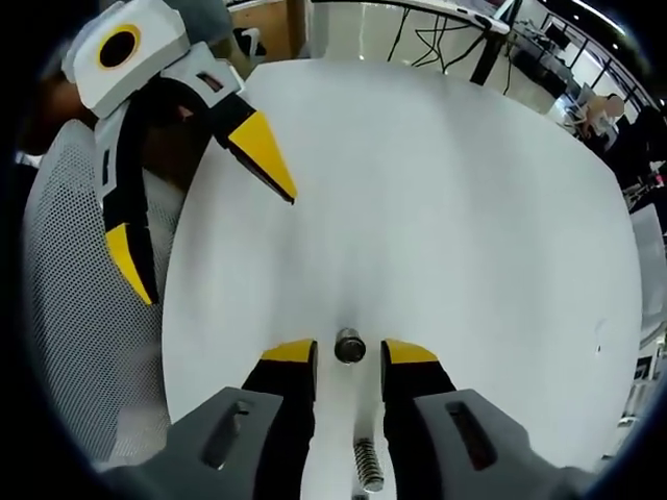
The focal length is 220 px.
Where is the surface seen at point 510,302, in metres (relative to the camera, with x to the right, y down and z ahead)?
(0.160, 0.055, 0.162)

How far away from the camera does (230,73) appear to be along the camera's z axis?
89 mm

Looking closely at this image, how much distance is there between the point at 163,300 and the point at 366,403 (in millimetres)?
208

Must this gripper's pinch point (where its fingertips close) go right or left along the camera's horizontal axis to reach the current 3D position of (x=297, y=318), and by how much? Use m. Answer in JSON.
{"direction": "left", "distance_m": 0.038}

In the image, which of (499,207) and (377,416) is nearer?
(377,416)

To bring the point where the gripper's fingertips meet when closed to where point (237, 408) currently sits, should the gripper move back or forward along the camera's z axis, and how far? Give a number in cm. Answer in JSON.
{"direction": "back", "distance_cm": 7.6}

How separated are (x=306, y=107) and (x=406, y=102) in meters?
0.131

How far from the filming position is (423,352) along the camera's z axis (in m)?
0.087

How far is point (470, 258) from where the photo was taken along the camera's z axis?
0.175 metres

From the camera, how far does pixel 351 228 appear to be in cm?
18.2

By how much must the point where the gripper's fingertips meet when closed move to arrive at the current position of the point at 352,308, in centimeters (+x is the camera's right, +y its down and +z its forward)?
(0.4, -1.4, 3.6)

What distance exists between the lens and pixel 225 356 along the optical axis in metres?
0.145

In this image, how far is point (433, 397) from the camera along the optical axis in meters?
0.053

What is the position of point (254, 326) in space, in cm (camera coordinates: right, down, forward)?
(-6.9, 6.3, 15.5)

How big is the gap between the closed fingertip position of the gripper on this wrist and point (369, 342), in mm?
34

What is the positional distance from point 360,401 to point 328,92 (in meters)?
0.342

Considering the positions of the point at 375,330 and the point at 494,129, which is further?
the point at 494,129

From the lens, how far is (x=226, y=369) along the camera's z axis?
141mm

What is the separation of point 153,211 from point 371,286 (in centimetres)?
21.6

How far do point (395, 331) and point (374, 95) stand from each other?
279 millimetres

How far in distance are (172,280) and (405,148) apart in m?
0.271

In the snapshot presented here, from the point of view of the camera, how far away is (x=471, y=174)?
20.5 cm

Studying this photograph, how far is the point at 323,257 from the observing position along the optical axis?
173mm

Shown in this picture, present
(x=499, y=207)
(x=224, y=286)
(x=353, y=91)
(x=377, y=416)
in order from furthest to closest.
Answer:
(x=353, y=91)
(x=499, y=207)
(x=224, y=286)
(x=377, y=416)

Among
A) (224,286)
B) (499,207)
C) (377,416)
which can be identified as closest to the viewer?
(377,416)

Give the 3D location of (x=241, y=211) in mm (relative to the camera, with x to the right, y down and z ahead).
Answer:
(-92, -31, 185)

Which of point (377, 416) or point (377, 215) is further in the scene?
point (377, 215)
